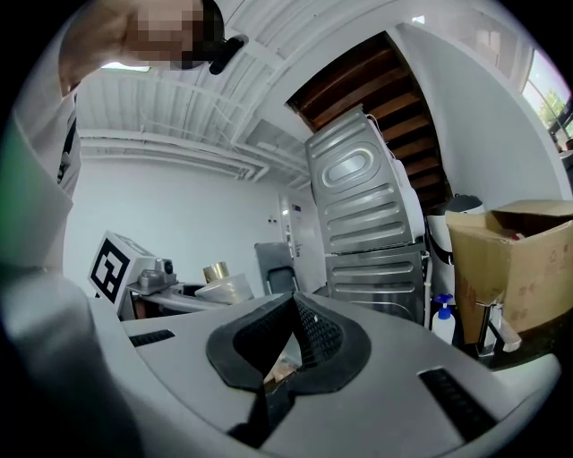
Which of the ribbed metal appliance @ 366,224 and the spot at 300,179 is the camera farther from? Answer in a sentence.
I think the spot at 300,179.
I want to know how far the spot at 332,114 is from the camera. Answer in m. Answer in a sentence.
It's roughly 1.17m from the lens.
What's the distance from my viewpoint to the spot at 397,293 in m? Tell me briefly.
Around 0.48m.
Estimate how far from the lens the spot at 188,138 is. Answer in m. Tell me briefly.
1.41m, roughly.
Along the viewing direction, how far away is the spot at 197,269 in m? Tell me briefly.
Around 1.36m.
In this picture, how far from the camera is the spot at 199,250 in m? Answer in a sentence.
Its depth is about 1.43m.
